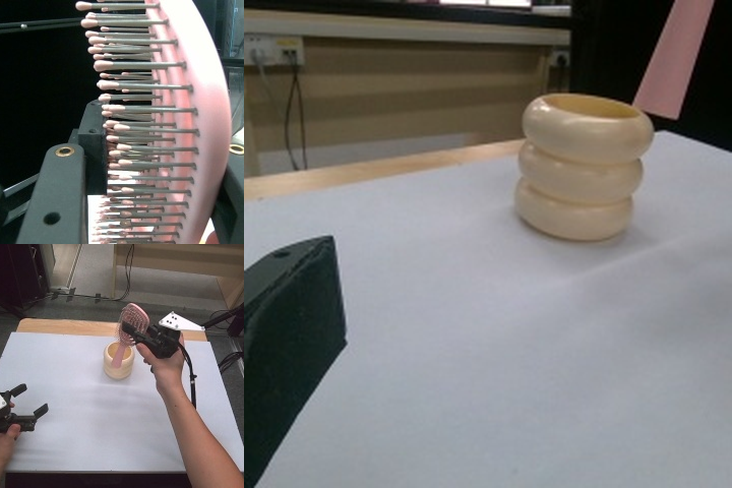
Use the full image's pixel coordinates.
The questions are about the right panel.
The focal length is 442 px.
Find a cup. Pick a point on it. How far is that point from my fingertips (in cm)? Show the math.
Where the fingertips would meet: pixel (552, 269), depth ≈ 11.2 cm
Cup: pixel (582, 167), depth ≈ 32.7 cm
Forward = object depth − fingertip depth = 32.7 − 11.2 = 21.5 cm
Right of the fingertips ≈ 4.3 cm
Down from the fingertips ≈ -6.2 cm
Straight-line distance = √(forward² + right² + down²) = √(21.5² + 4.3² + (-6.2)²) = 22.8 cm
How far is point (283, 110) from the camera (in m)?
1.401
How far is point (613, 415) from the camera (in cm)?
21.0
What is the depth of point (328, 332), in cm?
8.7
